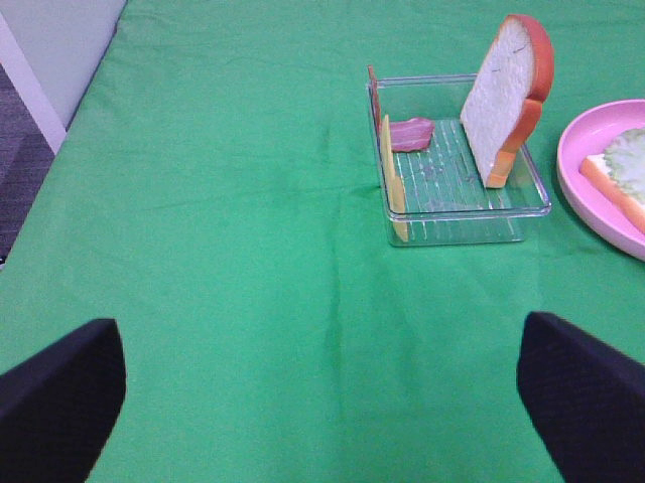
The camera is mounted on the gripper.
The separation between the fingertips and the bacon at column 413, row 133 measures 43.3 cm.
The lateral move that lines the hand up with the bread at column 502, row 106 is 16.7 cm to the right.
To be level with the bread at column 502, row 106, the gripper must still advance 34.9 cm.
